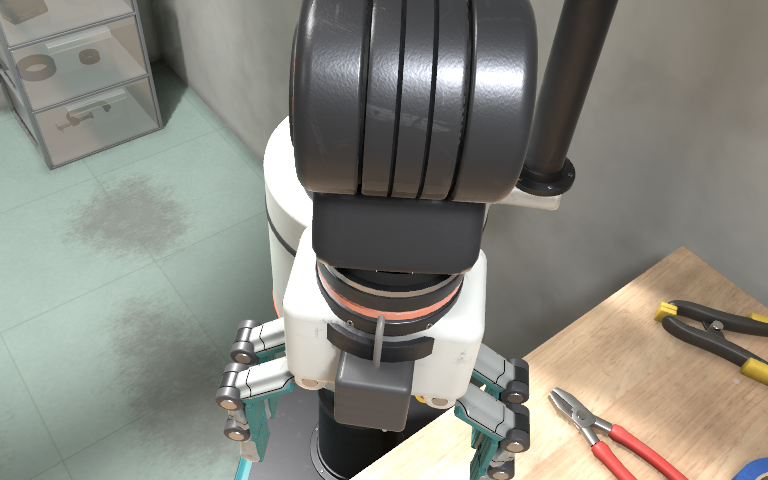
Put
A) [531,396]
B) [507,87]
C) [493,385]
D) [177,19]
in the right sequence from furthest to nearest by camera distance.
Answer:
[177,19] → [531,396] → [493,385] → [507,87]

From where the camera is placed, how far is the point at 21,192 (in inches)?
85.27

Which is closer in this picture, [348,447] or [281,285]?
[281,285]

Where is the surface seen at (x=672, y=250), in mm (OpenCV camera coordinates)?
(447, 16, 1085)

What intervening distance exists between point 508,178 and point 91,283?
193.4 cm

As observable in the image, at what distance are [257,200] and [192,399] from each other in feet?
2.333

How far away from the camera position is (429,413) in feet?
4.983

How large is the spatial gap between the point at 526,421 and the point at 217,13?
1988 millimetres

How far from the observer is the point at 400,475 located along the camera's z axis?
71.2 centimetres

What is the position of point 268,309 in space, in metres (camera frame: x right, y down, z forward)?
(-0.317, 0.191, 1.925)

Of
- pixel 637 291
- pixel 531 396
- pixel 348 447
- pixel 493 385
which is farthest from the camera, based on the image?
pixel 348 447

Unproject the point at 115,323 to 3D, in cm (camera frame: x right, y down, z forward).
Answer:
(-71.4, 22.2, 186.2)

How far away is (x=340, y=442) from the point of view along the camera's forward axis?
4.231ft

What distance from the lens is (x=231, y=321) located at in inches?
74.42

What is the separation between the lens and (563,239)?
127.8 centimetres

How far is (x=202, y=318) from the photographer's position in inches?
74.45

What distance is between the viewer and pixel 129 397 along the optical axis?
1.719 metres

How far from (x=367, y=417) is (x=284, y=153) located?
0.608m

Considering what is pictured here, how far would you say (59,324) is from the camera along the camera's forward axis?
1849 millimetres

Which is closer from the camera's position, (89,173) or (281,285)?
(281,285)

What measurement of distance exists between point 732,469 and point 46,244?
74.01 inches

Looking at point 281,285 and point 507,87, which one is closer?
point 507,87

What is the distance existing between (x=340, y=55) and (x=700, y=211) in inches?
37.02
